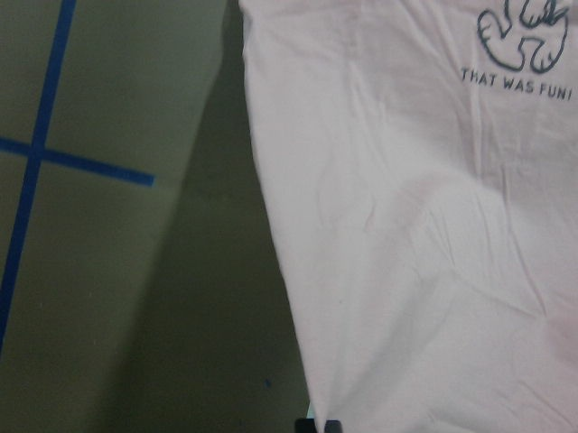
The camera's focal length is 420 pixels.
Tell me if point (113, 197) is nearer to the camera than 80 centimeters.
yes
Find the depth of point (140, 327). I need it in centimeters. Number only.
36.0
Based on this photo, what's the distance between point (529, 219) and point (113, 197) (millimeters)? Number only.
342
